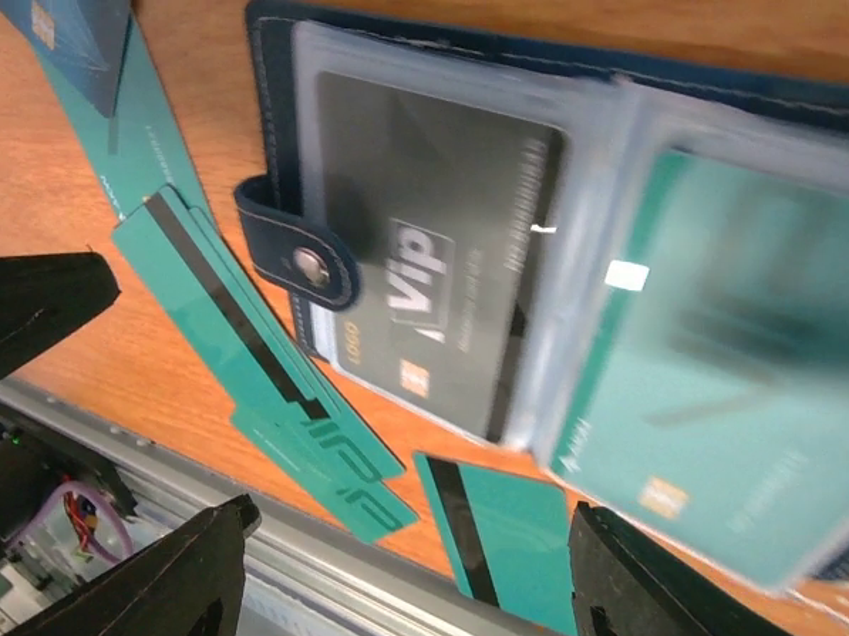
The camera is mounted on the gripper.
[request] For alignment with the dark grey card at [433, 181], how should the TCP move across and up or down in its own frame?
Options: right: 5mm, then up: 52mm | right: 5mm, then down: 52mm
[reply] right: 5mm, then up: 52mm
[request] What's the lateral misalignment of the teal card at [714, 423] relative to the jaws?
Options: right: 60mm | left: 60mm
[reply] right: 60mm
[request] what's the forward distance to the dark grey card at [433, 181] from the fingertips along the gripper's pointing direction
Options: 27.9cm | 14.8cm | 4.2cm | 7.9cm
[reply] 4.2cm
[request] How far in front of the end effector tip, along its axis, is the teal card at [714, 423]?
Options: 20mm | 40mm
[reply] 20mm
